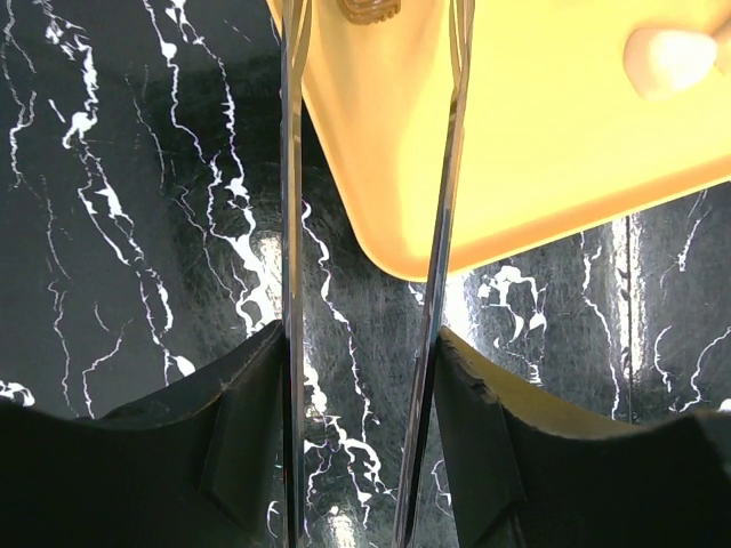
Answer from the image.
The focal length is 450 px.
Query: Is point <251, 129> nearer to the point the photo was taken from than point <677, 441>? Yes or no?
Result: No
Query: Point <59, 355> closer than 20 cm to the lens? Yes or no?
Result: No
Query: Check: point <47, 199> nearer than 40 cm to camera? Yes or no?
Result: Yes
